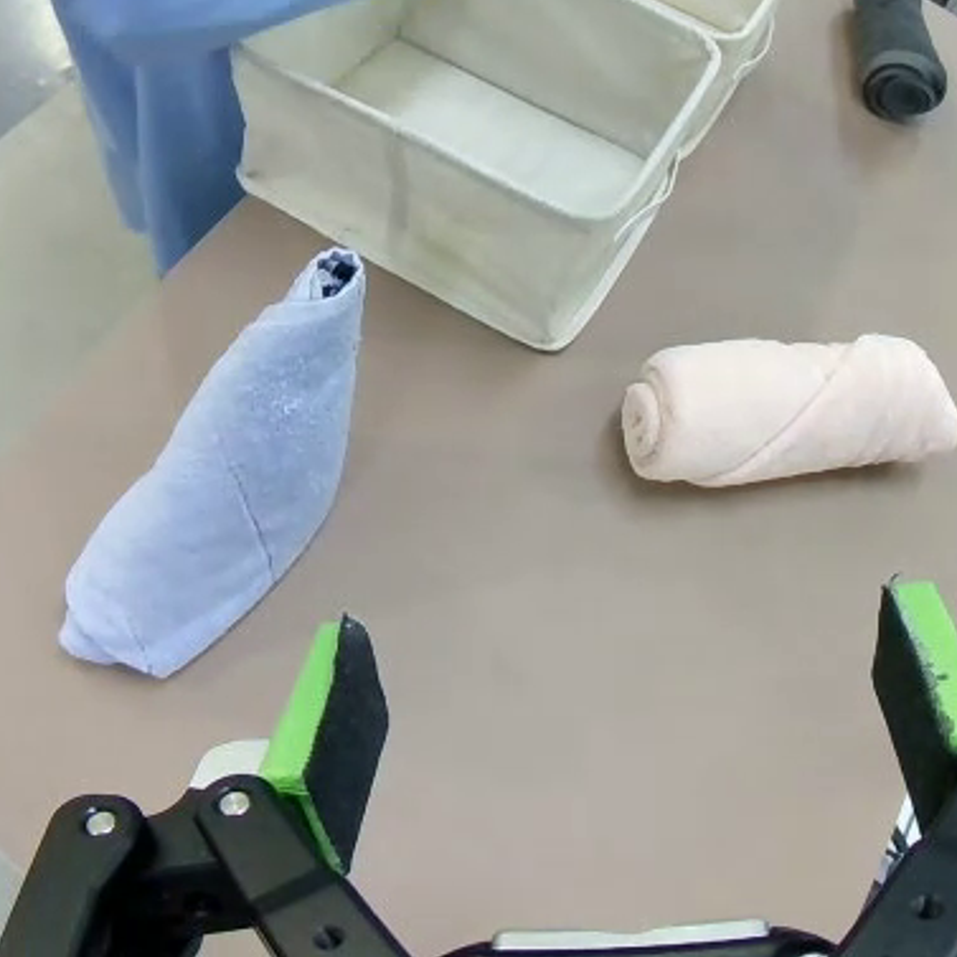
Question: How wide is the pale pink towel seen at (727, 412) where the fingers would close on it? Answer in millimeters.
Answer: 85 mm.

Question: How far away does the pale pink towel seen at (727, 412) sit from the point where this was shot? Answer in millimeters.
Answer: 541 mm.

